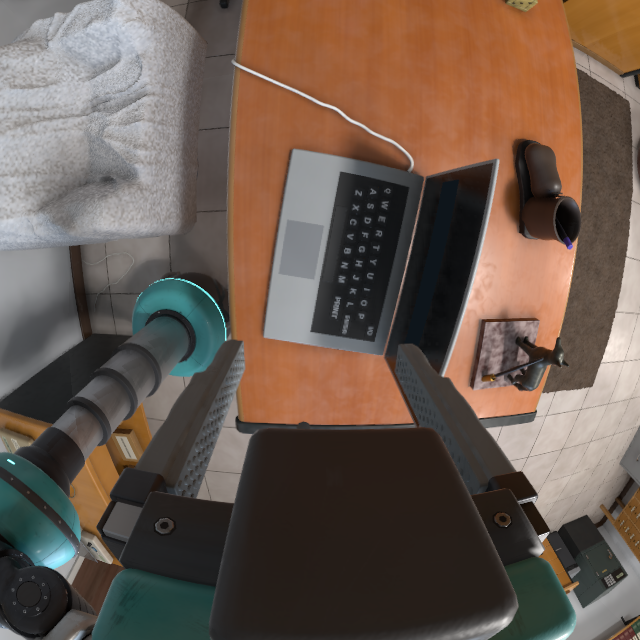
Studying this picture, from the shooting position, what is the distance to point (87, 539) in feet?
2.670

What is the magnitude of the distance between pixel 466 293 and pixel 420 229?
0.219m

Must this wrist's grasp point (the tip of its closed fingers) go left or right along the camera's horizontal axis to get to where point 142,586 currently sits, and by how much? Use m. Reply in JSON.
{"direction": "left", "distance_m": 0.029}

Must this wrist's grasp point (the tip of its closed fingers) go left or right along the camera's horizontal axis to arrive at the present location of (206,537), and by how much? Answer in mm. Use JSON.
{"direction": "left", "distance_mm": 21}

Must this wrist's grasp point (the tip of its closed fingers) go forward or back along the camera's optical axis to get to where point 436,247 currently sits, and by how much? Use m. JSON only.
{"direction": "forward", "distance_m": 0.274}

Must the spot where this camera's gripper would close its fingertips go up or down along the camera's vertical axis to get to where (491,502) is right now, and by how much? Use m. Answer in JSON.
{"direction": "down", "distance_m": 0.020}

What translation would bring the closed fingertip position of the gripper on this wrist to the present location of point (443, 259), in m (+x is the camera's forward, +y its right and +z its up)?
(0.246, 0.169, 0.103)

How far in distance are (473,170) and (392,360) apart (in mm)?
353

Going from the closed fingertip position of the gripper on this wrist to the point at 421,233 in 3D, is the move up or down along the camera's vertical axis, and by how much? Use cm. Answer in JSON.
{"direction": "up", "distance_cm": 16.6}

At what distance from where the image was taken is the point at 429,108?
0.487 metres

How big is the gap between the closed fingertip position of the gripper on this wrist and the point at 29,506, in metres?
0.465

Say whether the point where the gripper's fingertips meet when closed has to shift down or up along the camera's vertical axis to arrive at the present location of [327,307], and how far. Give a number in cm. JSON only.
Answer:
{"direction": "up", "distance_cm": 4.3}

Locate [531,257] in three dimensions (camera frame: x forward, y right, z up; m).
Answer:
(0.584, 0.461, 0.136)

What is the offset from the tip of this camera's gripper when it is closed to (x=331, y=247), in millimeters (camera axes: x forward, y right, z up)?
(393, 20, 149)

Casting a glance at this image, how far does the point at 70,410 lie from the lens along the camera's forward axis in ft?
1.587

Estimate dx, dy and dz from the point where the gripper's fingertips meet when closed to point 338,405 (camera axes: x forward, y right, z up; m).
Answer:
(0.518, 0.040, -0.168)

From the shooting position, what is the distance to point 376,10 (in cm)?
41.2

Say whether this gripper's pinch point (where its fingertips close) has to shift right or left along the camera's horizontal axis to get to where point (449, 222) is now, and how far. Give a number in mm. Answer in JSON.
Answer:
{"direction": "right", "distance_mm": 178}

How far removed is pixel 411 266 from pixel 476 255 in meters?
0.220

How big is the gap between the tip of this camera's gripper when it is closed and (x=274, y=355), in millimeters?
487
